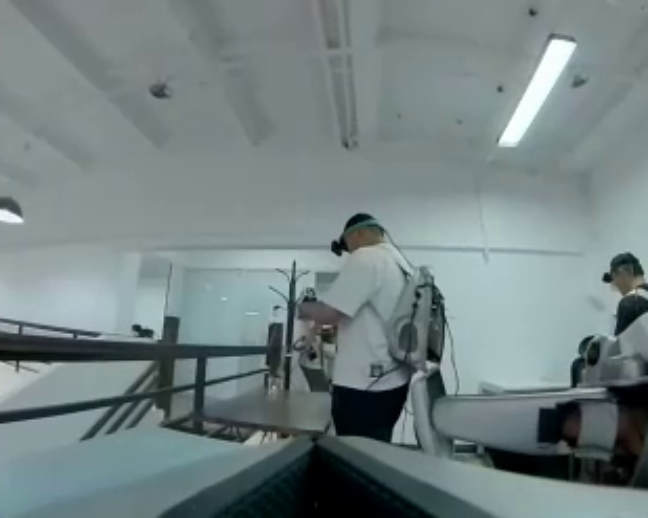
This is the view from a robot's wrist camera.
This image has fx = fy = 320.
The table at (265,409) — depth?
roughly 1.49 metres

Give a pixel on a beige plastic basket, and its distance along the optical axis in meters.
not in this picture

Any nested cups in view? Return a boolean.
false

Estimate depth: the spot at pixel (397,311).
roughly 1.35 metres

